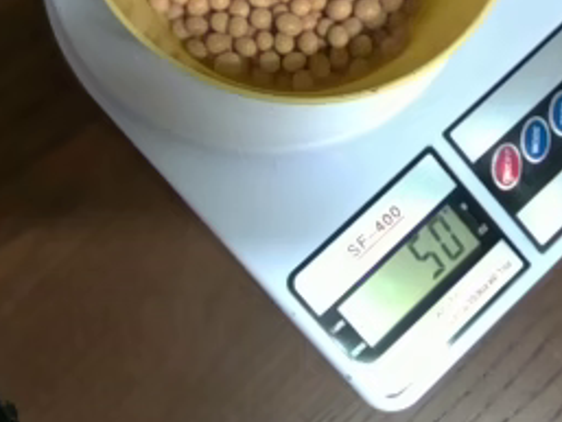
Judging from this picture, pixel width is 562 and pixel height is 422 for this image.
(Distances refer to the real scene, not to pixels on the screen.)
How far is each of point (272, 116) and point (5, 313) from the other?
119 millimetres

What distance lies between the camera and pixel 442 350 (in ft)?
0.795

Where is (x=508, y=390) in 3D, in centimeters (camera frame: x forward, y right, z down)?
(25.9, 8.3, 6.5)

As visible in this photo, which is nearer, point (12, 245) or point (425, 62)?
point (425, 62)

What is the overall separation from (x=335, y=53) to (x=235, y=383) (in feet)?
0.395

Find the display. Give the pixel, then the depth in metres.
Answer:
[423, 254], 0.241 metres

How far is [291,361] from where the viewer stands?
0.256 metres

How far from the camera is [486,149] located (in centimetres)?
24.3

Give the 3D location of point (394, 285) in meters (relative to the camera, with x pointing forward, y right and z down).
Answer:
(0.240, 0.038, 0.025)

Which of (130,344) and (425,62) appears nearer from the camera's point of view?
(425,62)

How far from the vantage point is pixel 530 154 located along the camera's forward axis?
24.5 centimetres

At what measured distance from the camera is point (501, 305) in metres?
0.245

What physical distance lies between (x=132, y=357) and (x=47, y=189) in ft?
0.219

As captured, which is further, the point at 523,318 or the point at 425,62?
the point at 523,318

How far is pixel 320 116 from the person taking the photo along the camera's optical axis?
218mm

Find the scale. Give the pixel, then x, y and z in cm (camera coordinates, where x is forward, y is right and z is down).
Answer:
(239, 195), at (23.5, -1.3, -0.5)

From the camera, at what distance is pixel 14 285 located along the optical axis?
0.253 m

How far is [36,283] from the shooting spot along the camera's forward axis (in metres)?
0.254

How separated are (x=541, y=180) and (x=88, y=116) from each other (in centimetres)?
16.3
